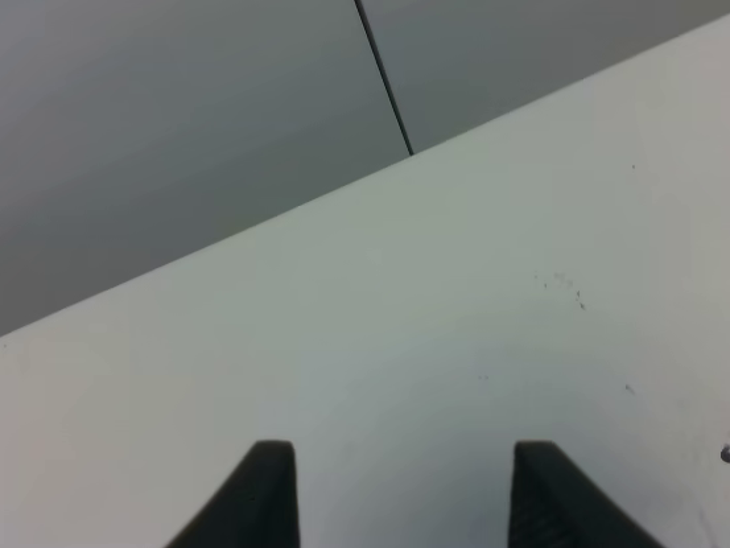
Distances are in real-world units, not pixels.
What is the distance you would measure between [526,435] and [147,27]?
10.54 inches

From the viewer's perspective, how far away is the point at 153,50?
0.415 metres

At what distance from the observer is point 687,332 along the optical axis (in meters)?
0.314

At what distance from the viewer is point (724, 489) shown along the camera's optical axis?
286 mm

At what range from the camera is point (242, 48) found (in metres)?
0.431

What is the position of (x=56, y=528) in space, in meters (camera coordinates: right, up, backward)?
(-0.121, -0.100, -0.321)

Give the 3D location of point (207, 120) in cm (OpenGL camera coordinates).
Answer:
(-9.1, 8.8, -46.6)

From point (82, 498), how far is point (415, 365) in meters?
0.142

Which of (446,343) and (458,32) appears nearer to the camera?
(446,343)

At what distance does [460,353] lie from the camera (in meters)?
0.324

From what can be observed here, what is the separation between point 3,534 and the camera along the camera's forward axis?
32.5 cm

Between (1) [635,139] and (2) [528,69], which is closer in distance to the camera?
(1) [635,139]

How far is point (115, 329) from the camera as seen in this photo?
352mm

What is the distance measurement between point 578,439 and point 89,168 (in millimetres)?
315

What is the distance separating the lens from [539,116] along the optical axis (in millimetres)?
372

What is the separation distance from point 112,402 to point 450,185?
0.172 meters

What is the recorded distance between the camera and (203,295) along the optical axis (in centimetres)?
34.8

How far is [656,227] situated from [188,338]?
0.202 m

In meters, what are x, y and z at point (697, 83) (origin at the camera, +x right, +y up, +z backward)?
(0.150, 0.086, -0.361)

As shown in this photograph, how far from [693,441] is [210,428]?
185 millimetres
